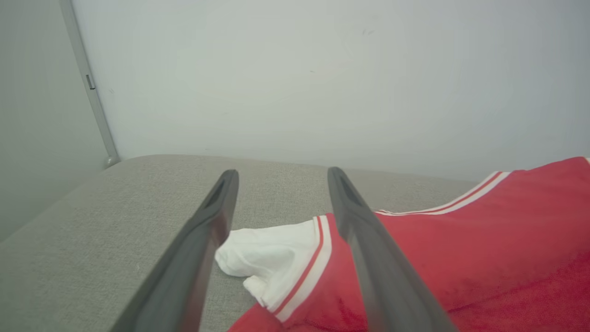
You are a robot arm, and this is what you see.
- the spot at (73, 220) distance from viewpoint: 281 millimeters.
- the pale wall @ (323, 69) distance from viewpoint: 516 millimeters.
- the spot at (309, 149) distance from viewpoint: 607 millimeters.
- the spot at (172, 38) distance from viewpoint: 503 millimeters.
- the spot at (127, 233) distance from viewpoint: 263 millimeters.
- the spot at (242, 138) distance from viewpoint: 606 millimeters.
